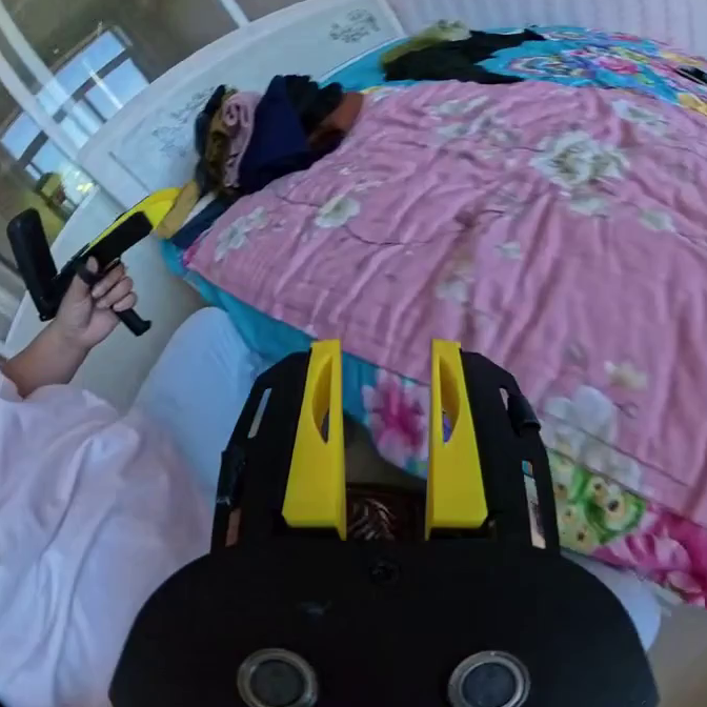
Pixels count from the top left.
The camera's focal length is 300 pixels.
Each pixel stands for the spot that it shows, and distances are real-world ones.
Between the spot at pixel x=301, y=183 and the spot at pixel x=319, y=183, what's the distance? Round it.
About 6 cm, straight-line.
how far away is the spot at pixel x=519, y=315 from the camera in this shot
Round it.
It's roughly 27 cm from the lens.
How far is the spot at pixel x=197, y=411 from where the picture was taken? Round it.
I'd say 39 cm.
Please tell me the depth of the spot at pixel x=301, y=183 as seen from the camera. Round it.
I'd estimate 58 cm.
